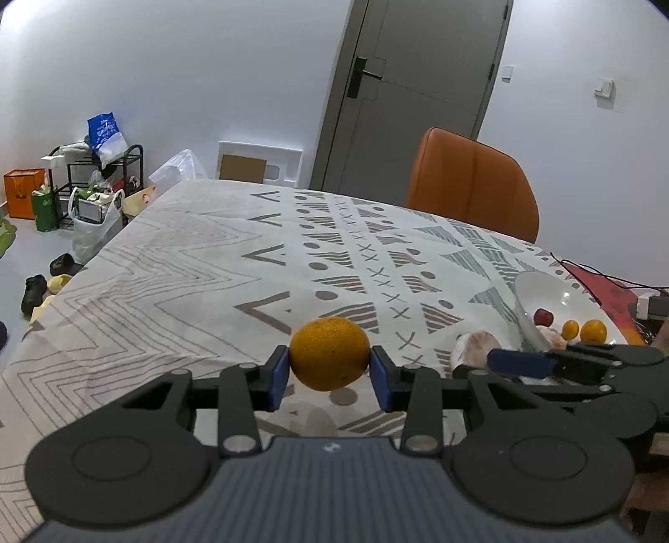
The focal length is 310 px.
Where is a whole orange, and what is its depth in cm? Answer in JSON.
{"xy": [329, 359], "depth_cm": 13.6}
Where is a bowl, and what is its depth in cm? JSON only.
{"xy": [544, 288], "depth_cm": 33.3}
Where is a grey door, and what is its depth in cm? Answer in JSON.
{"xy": [418, 84], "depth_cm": 138.5}
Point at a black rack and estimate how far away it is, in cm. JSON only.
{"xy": [105, 176], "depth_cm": 134.5}
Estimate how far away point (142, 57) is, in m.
1.116
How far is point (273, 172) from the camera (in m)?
1.593
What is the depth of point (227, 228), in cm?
33.2
